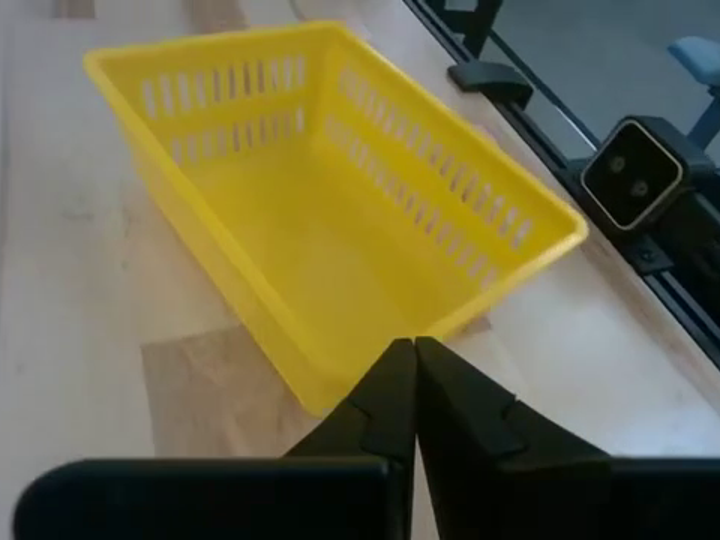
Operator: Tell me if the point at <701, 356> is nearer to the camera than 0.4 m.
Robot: Yes.
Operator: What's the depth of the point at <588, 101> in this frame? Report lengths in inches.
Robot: 82.5 in.
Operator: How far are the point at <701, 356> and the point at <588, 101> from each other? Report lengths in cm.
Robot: 220.1 cm.
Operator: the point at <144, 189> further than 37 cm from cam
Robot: No.
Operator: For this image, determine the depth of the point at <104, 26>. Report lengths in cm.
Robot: 29.2 cm.
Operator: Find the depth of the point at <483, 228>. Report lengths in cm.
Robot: 19.8 cm.
